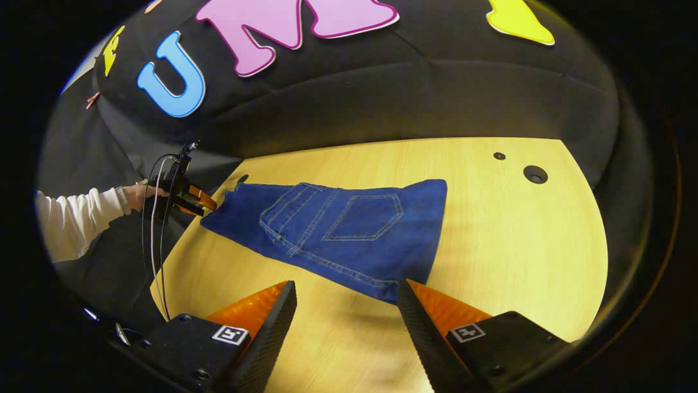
(1) The back pocket @ (365, 216) or the spot at pixel (471, 258), which one's closer? Reply in plain English.
Solution: Of the back pocket @ (365, 216) and the spot at pixel (471, 258), the one nearer the lens is the spot at pixel (471, 258).
(2) Report the depth value at the spot at pixel (403, 87). I need it in centimeters. A rough figure will do. Reply in plain English.
Solution: The camera is separated from the spot at pixel (403, 87) by 36 cm.
(3) Taking 20 cm as the threshold, is the spot at pixel (256, 215) beyond it from the camera?
Solution: Yes.
(4) I'd like the distance from the camera to the spot at pixel (403, 53). I need it in centimeters. A rough figure will do. Reply in plain English.
Solution: From the lens, the spot at pixel (403, 53) is about 28 cm away.
(5) Please give distance of the back pocket @ (365, 216) from the spot at pixel (471, 258). I need it in centimeters. A rough figure will do. Reply in plain English.
Solution: The segment joining the back pocket @ (365, 216) and the spot at pixel (471, 258) has a length of 19 cm.
